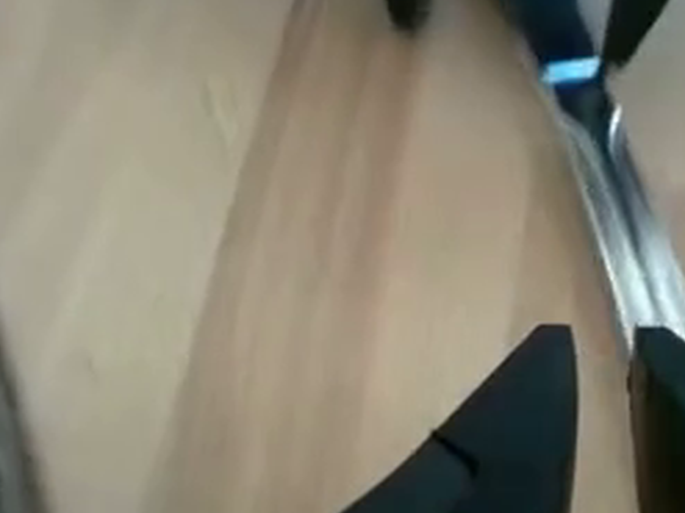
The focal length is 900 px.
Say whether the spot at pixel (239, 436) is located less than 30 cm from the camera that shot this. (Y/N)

Y

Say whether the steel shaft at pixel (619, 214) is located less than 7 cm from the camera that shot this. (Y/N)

N

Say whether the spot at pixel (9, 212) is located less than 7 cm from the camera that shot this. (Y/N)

N

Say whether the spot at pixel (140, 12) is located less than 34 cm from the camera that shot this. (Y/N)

Y

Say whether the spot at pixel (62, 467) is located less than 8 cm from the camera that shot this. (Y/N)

N

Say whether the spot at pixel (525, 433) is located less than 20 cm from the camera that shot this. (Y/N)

Y

